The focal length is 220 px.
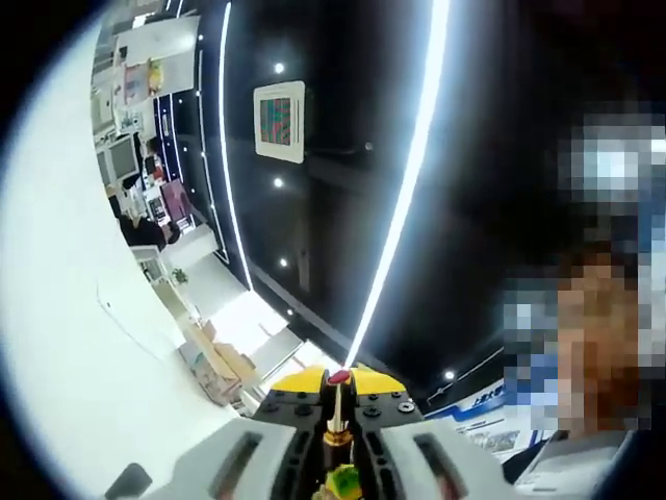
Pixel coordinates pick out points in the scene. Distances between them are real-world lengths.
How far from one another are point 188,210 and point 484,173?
10.930 ft

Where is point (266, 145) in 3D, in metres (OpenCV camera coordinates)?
(-0.850, -1.450, 2.297)

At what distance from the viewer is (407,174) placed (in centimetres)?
161.7

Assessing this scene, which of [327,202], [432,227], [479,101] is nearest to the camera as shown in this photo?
[479,101]

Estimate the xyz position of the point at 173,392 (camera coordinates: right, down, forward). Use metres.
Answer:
(-0.314, 0.245, 0.280)

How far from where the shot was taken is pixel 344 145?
2.076 meters

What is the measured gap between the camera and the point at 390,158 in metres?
1.898

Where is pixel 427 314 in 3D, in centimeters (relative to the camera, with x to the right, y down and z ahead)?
(117.2, 64.0, 263.7)

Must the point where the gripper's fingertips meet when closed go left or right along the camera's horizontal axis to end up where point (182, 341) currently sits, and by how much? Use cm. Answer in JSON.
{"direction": "left", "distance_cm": 67.9}

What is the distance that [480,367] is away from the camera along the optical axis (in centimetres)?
245.2

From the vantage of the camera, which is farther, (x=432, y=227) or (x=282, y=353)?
(x=282, y=353)

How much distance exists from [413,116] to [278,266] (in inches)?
135.80

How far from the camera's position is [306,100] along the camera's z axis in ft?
5.759

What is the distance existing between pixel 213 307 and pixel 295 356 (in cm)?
253.8

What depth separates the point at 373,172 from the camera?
6.844 ft

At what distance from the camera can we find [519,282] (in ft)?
5.474

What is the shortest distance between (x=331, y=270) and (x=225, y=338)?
351.2 centimetres

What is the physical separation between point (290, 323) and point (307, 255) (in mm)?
2690

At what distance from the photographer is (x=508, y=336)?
1.984 m

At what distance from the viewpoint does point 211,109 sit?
9.689 ft

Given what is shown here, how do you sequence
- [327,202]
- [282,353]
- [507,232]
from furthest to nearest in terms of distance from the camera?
1. [282,353]
2. [327,202]
3. [507,232]

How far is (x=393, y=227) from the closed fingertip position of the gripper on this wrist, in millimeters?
1956

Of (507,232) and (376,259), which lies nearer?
(507,232)

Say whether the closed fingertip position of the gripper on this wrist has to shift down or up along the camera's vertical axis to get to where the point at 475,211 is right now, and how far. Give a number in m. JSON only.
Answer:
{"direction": "up", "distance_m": 0.536}

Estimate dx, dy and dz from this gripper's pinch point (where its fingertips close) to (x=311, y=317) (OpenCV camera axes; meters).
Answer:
(-0.514, 1.025, 4.282)

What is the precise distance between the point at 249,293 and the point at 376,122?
17.725 ft
